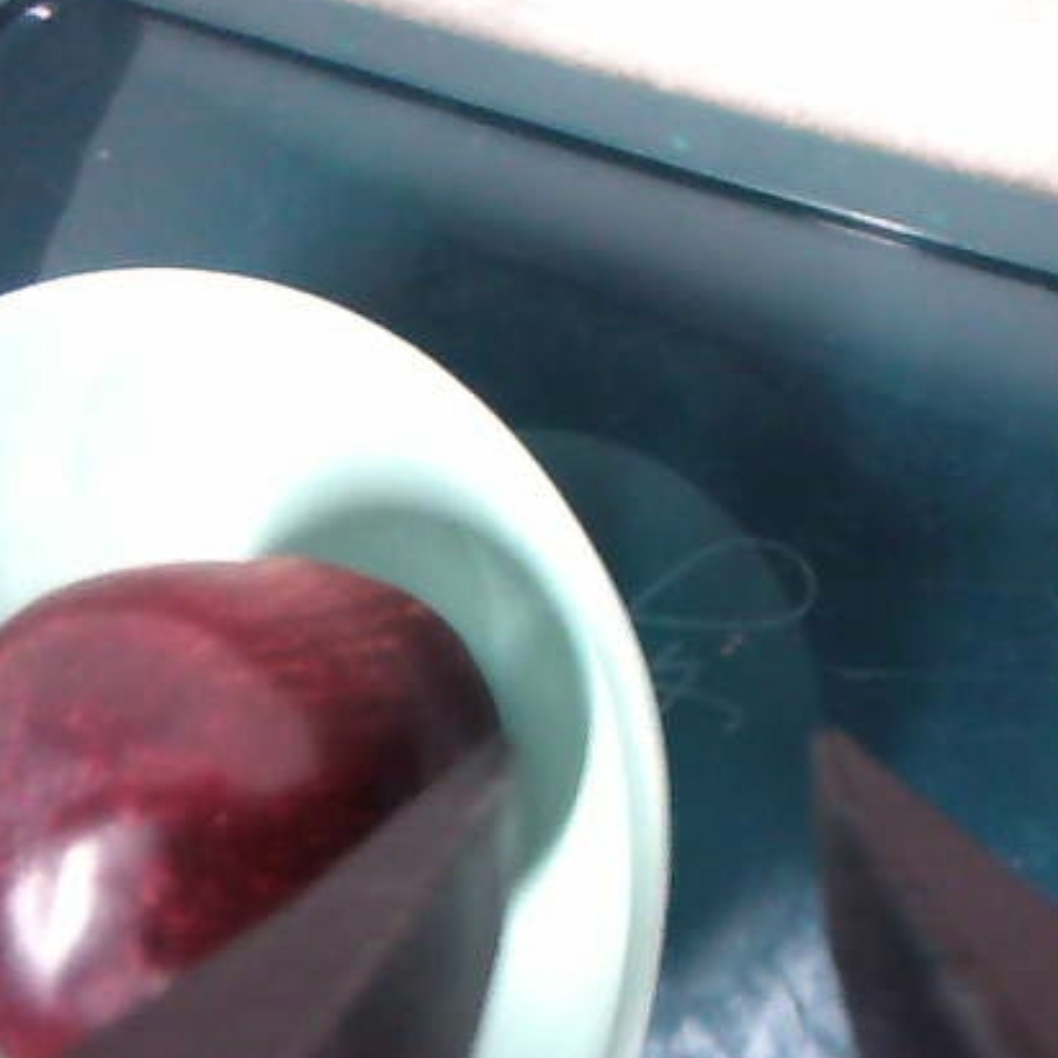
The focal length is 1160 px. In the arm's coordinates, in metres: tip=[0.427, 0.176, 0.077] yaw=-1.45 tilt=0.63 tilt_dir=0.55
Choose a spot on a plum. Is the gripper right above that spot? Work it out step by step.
Plum: at (178, 781)
Going straight down, the gripper lands at: (668, 771)
Error right in the image ≈ -0.044 m
Error up in the image ≈ -0.001 m
Image right, in the arm's axes = (cos(yaw), sin(yaw)) = (cos(-1.45), sin(-1.45)) = (0.121, -0.993)
Image up, in the arm's axes = (-sin(yaw), cos(yaw)) = (0.993, 0.121)
Move = error right × image right + error up × image up = -0.044 × (0.121, -0.993) + (-0.001) × (0.993, 0.121) = (-0.006, 0.044) m
New position = tip + move = (0.427, 0.176) + (-0.006, 0.044) = (0.421, 0.220) m
Distance to move = √((-0.006)² + 0.044²) = 0.044 m
Lined up (within 0.02 m)? 0.044 ≥ 0.02, so no
